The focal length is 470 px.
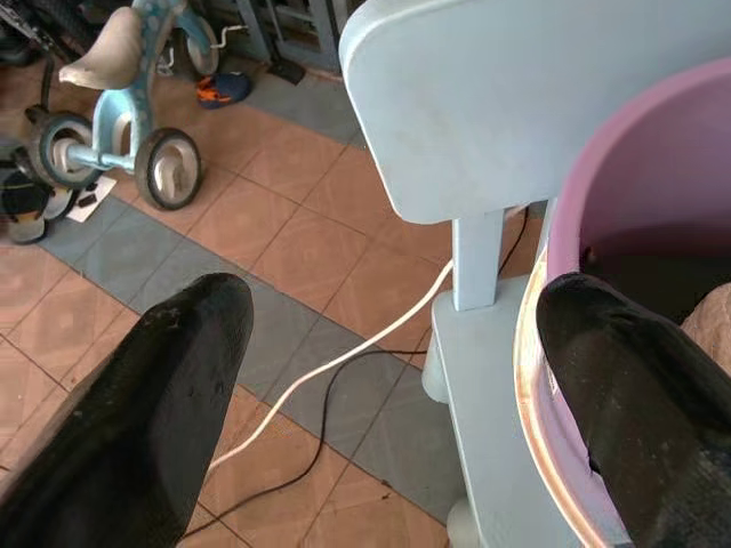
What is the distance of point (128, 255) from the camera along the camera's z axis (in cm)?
105.0

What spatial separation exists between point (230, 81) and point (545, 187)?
3.444 ft

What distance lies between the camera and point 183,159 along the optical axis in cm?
102.6

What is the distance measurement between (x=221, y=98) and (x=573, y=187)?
1130 millimetres

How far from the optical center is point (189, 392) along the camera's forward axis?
69mm

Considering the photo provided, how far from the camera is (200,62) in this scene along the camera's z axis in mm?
1187

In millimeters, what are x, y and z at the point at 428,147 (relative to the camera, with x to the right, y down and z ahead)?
(45, -94, 340)

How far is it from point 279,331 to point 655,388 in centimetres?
89.7

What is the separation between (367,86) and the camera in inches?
11.61

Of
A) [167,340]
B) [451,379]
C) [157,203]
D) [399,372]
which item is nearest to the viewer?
[167,340]

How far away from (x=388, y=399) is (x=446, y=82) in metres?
0.65

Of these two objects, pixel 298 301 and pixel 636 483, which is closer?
pixel 636 483

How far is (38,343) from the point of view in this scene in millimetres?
988

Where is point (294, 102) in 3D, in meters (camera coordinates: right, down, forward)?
(-0.189, -0.442, 1.180)

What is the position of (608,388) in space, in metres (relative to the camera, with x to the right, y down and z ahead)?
(0.040, 0.019, 0.076)

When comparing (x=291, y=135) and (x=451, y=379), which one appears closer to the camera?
(x=451, y=379)

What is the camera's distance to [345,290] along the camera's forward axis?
0.95 m

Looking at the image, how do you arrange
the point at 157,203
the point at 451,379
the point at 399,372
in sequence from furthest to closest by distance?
the point at 157,203 > the point at 399,372 > the point at 451,379

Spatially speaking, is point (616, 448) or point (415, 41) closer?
point (616, 448)

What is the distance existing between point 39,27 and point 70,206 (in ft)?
1.42

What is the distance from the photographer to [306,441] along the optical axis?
83.4 centimetres

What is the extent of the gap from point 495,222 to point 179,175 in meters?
0.83

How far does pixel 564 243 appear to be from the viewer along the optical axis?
230 mm
